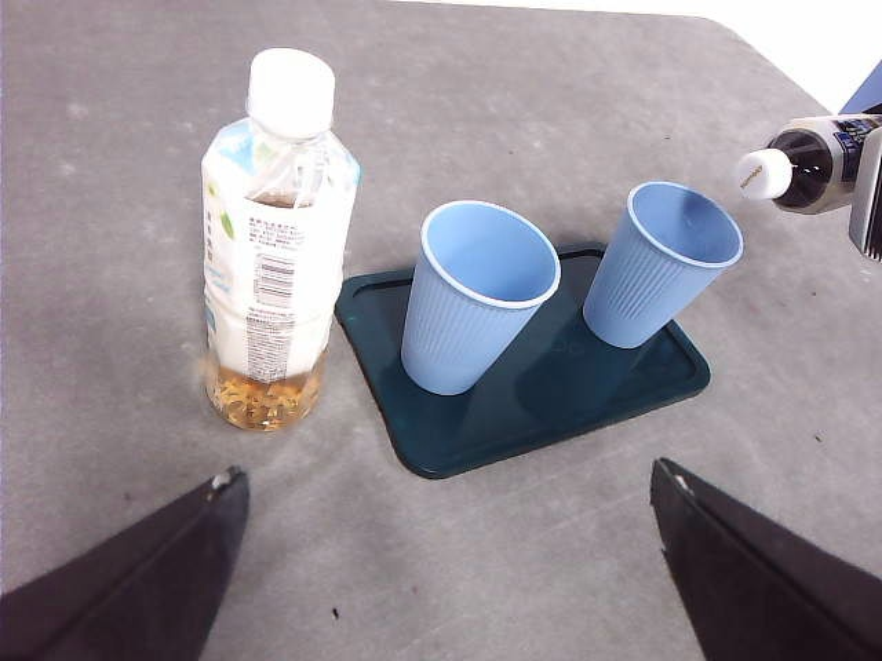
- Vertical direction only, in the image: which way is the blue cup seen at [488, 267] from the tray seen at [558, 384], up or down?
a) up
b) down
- a
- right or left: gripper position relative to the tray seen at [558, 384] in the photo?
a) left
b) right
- a
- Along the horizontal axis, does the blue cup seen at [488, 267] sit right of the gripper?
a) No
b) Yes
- b
